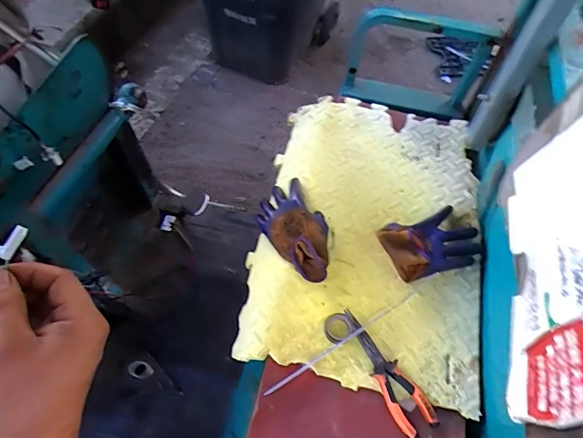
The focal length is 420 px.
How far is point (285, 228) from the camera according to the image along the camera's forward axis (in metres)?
0.722

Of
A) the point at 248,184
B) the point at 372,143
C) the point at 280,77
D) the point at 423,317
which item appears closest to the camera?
the point at 423,317

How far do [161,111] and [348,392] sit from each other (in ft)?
4.919

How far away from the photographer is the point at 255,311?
68.3cm

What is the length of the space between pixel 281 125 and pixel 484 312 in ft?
4.537

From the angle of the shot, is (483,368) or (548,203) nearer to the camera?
(548,203)

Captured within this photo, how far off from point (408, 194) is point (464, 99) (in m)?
0.316

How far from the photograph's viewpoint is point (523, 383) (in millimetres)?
456

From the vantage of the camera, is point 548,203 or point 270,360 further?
point 270,360

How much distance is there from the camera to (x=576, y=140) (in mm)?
457

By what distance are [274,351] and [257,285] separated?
118mm

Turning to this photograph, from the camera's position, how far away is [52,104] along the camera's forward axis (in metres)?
0.729

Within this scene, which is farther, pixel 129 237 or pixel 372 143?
pixel 129 237

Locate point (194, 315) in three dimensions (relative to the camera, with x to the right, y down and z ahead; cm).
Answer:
(-27.9, 27.8, 118.5)

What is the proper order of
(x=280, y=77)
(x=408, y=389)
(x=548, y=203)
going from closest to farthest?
(x=548, y=203) → (x=408, y=389) → (x=280, y=77)

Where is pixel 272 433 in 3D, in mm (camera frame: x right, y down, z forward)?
(-27, 302, 579)

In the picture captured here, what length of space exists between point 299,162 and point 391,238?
27.3cm

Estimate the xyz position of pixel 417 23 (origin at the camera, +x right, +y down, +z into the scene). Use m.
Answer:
(0.245, -0.381, 0.819)

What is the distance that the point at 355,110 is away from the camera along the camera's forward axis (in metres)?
0.909

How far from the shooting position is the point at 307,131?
2.944ft

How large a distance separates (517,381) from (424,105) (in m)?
0.682

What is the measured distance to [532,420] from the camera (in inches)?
16.46

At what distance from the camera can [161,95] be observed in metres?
1.865
